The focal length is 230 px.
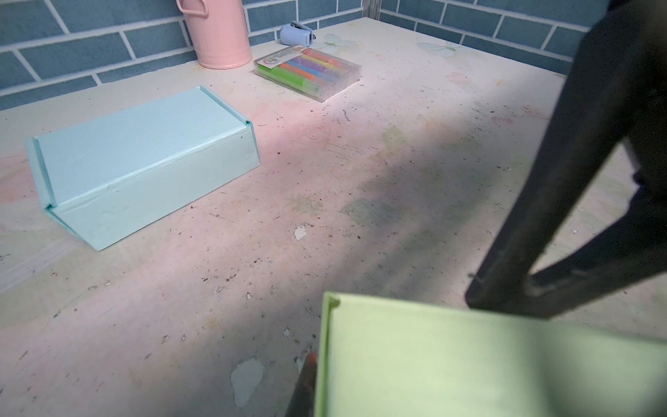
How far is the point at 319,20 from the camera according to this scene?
573 millimetres

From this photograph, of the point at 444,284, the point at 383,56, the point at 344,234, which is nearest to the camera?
the point at 444,284

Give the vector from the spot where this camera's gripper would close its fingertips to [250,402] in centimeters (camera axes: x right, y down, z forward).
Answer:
(-3.9, 3.8, 3.3)

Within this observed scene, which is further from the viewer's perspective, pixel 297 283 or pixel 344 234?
pixel 344 234

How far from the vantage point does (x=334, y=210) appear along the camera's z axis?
8.28 inches

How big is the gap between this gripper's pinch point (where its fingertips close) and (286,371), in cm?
5.4

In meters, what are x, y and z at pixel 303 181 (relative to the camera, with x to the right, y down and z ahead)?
(-0.021, -0.042, 0.232)

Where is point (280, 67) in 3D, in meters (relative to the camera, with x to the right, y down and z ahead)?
(-0.067, -0.227, 0.356)

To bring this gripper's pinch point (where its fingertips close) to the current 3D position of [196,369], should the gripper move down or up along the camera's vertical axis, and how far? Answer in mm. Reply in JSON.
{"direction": "down", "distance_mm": 26}

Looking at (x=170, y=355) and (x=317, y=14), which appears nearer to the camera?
(x=170, y=355)

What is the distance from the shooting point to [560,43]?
0.437 m

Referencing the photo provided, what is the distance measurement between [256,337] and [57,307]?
138 mm

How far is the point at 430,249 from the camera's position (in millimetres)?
188

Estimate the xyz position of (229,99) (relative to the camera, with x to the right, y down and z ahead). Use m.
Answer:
(-0.135, -0.168, 0.330)

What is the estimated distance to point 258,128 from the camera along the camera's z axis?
287mm

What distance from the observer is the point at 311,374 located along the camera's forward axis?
3.14 inches

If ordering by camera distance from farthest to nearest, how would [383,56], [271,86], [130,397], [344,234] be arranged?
[383,56] > [271,86] > [344,234] > [130,397]

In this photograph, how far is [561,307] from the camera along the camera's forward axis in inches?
2.51

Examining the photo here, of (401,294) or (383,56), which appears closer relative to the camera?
(401,294)

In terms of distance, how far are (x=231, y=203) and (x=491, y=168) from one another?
0.882ft

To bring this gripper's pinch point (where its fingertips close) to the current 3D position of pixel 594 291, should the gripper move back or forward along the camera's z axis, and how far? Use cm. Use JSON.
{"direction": "back", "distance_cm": 3.0}

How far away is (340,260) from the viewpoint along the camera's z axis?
18.0cm

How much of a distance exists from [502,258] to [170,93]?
1.418 feet

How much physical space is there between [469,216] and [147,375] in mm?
259

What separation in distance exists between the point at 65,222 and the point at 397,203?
25.1 centimetres

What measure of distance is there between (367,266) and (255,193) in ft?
0.401

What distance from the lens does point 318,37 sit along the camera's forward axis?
19.75 inches
